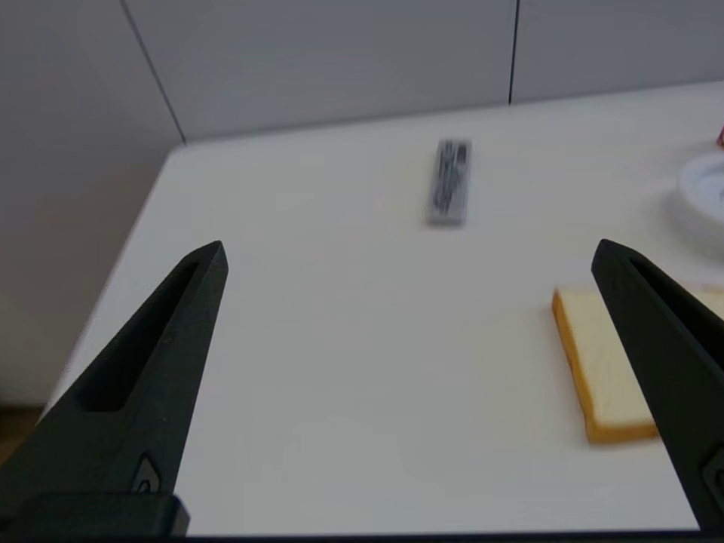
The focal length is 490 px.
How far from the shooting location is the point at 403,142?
0.55 meters

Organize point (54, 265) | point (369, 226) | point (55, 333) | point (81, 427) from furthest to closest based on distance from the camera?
point (55, 333), point (54, 265), point (369, 226), point (81, 427)

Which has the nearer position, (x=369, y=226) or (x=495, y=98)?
(x=369, y=226)

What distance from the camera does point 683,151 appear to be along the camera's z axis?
18.49 inches

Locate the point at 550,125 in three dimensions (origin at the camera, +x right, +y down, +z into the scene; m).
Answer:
(0.209, -0.161, 0.531)

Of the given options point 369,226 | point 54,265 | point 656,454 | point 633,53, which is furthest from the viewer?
point 54,265

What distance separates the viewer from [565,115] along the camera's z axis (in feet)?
1.78

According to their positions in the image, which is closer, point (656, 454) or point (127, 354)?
point (127, 354)

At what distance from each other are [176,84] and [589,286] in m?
0.48

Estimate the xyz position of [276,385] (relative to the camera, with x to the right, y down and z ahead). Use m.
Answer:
(-0.061, 0.081, 0.349)

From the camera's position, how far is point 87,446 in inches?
2.69

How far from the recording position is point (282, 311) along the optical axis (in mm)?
396

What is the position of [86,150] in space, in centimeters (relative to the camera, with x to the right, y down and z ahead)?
(-34.4, -15.1, 61.9)

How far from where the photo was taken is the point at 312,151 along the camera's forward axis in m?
0.56

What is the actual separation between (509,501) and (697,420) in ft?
0.72

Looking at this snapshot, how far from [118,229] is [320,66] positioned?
15.10 inches

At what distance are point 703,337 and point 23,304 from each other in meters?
0.97

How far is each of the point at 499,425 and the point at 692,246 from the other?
0.756 feet

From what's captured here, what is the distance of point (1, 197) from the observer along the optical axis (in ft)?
2.20

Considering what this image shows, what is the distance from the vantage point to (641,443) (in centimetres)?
28.2

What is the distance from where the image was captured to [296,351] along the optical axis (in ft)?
1.20

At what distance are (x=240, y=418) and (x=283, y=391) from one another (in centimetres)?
3.3

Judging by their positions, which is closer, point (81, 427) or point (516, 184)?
point (81, 427)
